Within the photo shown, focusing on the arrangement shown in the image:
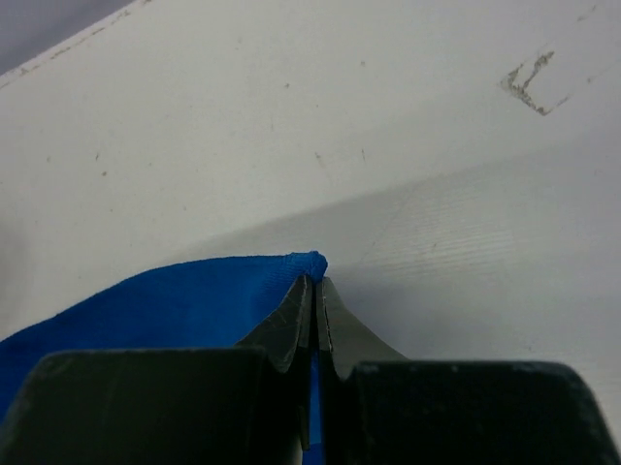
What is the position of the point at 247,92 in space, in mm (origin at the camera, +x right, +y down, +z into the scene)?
(-70, -146, 381)

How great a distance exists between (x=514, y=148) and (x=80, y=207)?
46.8 centimetres

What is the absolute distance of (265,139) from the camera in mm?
367

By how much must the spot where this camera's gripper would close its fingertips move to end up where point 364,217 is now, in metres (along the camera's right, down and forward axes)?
(0.040, -0.036, 0.173)

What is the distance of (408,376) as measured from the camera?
3.2cm

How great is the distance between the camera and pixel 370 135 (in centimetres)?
32.8

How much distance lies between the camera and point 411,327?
29.9 centimetres

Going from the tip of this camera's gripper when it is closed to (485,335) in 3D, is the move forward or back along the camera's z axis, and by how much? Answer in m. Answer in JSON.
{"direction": "forward", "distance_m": 0.129}

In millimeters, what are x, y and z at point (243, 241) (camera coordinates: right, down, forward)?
(-72, 3, 364)

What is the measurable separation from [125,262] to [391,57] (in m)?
0.343

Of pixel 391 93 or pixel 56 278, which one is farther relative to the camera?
pixel 56 278

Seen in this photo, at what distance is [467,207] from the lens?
0.293 m

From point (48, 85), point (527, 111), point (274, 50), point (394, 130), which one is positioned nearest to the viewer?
point (527, 111)

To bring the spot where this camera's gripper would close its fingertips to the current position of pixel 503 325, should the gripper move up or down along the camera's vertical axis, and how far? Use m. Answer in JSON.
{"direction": "down", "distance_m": 0.046}

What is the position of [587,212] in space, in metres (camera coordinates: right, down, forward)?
(0.188, -0.018, 0.263)

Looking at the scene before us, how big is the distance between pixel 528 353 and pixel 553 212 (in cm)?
10.2

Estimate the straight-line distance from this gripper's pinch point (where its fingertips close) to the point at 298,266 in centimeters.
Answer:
1.3

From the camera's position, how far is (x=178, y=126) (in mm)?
410

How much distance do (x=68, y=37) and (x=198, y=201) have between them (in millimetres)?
341

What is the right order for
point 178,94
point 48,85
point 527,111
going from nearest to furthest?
1. point 527,111
2. point 178,94
3. point 48,85

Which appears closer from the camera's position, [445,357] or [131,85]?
[445,357]

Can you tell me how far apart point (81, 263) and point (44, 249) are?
0.071m

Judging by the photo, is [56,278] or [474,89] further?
[56,278]

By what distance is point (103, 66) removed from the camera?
0.466 m

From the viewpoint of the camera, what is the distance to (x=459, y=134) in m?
0.301

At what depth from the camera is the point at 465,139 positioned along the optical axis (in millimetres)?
299

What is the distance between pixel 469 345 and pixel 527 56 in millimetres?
224
